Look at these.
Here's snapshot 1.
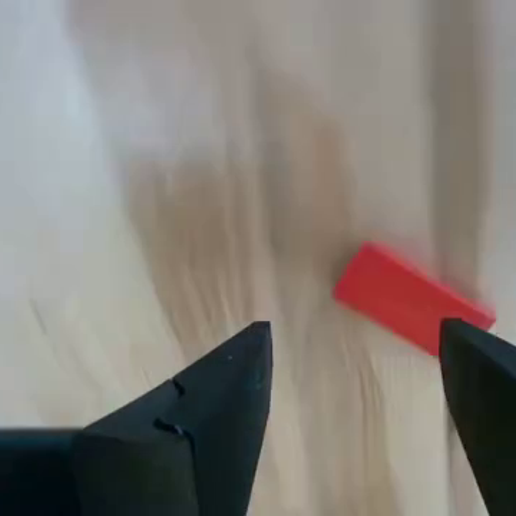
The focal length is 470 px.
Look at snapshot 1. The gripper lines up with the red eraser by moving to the right.
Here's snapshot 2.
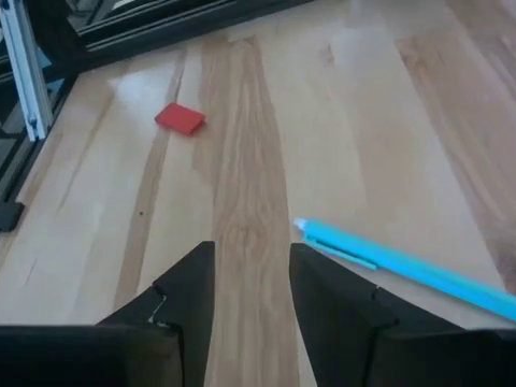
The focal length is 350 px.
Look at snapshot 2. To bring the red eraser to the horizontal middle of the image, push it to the right.
